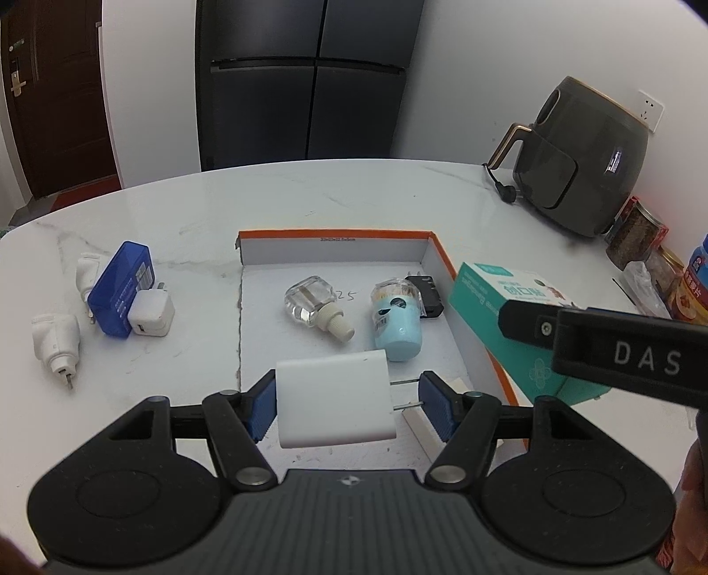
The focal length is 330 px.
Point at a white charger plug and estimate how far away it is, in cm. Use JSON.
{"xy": [334, 398], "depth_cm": 13.0}
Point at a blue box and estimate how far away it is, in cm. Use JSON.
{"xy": [120, 288], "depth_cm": 25.5}
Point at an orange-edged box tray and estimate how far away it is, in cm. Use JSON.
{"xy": [336, 235], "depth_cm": 36.5}
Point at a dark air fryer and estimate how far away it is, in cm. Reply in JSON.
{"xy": [589, 155], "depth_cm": 45.0}
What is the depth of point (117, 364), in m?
0.261
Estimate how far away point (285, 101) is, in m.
1.090
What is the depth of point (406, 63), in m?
1.123
